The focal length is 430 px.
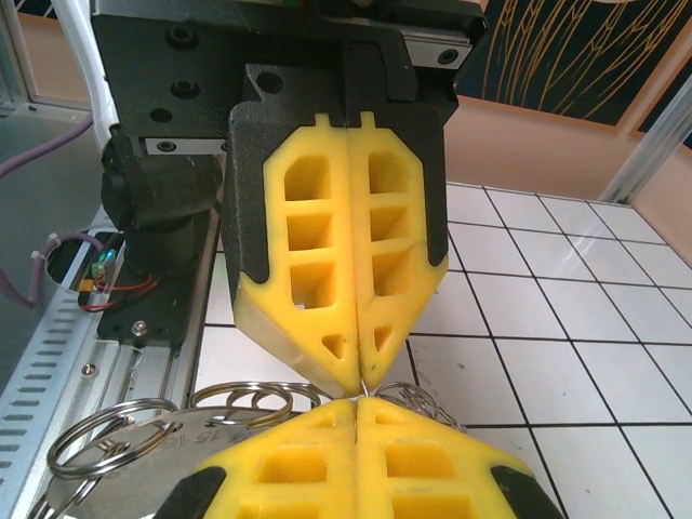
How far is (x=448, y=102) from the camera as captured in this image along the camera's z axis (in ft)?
0.46

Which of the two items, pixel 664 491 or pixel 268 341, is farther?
pixel 664 491

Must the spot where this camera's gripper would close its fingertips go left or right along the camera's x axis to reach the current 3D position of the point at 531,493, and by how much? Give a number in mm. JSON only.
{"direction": "right", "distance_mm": 23}

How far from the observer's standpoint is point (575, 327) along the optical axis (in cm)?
50.3

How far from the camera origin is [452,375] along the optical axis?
16.33 inches

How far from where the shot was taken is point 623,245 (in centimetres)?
66.1

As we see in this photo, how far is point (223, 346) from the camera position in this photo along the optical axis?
1.255 feet

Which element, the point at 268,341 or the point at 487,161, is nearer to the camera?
the point at 268,341

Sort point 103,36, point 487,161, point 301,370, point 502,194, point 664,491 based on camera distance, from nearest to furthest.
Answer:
point 103,36 → point 301,370 → point 664,491 → point 502,194 → point 487,161

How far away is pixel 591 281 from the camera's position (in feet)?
1.88

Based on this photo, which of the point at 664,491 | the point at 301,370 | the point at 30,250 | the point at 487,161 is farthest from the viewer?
the point at 487,161

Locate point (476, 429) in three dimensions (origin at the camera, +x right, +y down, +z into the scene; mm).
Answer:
(116, 147, 378)

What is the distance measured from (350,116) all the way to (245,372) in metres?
0.31

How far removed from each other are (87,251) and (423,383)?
14.12 inches

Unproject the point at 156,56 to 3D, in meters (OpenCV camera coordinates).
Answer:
(-0.042, -0.046, 0.094)

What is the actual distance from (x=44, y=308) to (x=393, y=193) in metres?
0.39

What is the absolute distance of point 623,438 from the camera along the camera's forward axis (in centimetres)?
40.3

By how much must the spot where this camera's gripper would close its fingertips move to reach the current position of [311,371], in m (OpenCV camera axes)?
(-0.010, -0.009, 0.009)

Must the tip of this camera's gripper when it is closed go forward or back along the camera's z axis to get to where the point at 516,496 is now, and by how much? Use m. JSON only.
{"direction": "back", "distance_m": 0.037}

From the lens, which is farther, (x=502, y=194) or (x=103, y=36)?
(x=502, y=194)

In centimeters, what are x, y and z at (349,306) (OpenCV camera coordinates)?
(0.1, 1.0, 9.6)

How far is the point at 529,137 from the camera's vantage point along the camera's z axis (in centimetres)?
72.8

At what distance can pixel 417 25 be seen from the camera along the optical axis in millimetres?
118

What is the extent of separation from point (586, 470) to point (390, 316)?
0.38 metres

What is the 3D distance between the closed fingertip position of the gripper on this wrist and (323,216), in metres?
0.04

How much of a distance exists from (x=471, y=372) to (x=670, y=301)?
14.29 inches

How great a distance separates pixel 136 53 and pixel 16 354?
1.147ft
